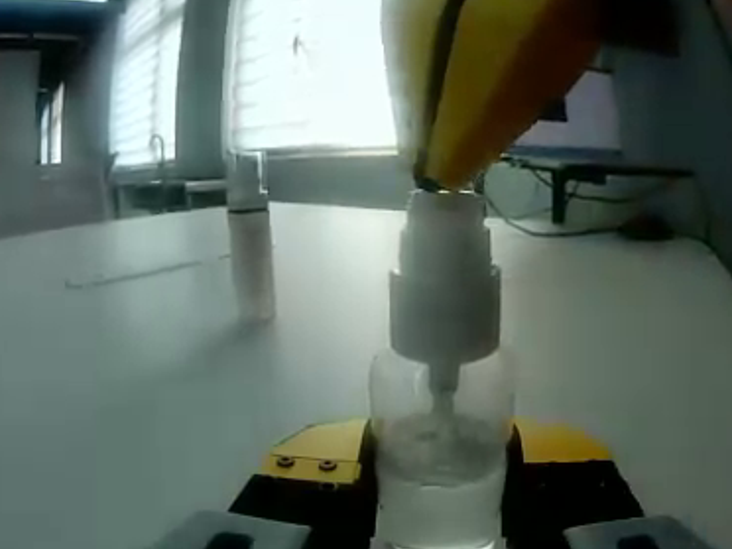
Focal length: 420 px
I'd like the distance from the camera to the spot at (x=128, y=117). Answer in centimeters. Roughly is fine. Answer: It's about 311 centimeters away.
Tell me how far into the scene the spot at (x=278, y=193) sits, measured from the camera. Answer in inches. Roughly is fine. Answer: Approximately 75 inches.
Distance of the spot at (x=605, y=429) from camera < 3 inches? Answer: No.
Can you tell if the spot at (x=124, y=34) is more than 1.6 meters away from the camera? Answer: Yes.
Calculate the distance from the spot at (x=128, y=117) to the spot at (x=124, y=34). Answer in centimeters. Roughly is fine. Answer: Estimated: 101 centimeters.
